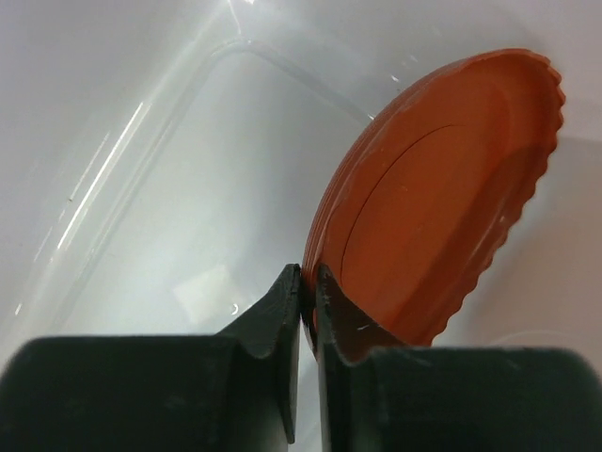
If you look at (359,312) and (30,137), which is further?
(30,137)

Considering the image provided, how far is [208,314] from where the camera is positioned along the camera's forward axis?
250 millimetres

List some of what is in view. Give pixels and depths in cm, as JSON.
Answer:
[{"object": "red plate", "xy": [442, 198], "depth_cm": 21.0}]

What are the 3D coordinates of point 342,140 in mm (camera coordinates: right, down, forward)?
(23, -54, 233)

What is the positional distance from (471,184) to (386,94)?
0.247 feet

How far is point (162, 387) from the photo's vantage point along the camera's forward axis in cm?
3.1

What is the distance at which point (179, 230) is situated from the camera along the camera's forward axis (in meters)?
0.242

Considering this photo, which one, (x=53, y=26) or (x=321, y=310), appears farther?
(x=53, y=26)

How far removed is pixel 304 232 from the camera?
0.241 metres

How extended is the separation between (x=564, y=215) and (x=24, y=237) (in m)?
0.345

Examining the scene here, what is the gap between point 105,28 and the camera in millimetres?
218

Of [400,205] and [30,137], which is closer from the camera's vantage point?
[400,205]

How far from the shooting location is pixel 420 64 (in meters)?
0.228

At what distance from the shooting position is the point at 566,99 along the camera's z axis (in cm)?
23.3

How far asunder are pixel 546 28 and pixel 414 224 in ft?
0.513

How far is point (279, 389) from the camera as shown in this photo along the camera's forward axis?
5.9 centimetres

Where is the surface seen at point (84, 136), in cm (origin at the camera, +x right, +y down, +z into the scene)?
(-13.6, -5.5, 22.3)

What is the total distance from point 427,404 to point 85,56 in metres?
0.265
